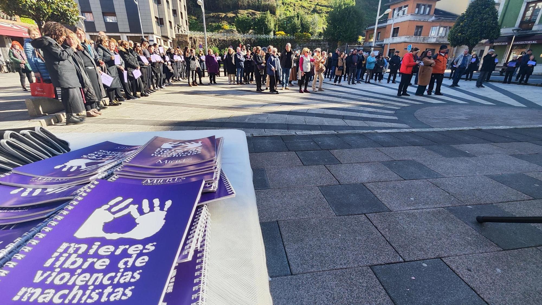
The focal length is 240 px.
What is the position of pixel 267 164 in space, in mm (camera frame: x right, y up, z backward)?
(-52, -165, -3438)

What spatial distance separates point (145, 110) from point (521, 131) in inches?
360

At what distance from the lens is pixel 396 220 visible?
221 cm

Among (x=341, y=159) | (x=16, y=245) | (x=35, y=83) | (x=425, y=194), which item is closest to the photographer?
(x=16, y=245)

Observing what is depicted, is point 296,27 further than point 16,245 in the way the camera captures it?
Yes

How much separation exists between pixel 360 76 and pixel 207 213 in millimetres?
16441

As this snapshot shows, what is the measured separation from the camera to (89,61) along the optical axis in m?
5.84

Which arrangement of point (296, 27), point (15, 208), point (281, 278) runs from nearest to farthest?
point (15, 208), point (281, 278), point (296, 27)

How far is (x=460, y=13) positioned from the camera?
1697 inches

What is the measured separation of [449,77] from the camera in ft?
59.0

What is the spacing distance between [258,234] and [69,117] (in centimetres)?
640

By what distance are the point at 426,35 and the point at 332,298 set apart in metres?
52.1

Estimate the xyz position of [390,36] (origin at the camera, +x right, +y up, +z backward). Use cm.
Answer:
(1733, 1678, -3469)

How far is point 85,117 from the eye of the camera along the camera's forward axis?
592 cm

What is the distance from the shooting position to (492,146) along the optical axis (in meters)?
4.28

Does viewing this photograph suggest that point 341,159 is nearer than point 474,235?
No

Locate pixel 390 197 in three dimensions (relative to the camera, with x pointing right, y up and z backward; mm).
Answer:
(1279, -482, -2578)

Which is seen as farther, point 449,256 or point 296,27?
point 296,27

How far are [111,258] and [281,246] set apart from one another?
147 cm

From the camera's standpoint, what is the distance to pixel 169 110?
22.2 feet

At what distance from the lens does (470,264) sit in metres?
1.71

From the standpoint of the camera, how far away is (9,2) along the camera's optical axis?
1644 centimetres

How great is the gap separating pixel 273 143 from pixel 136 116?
393cm
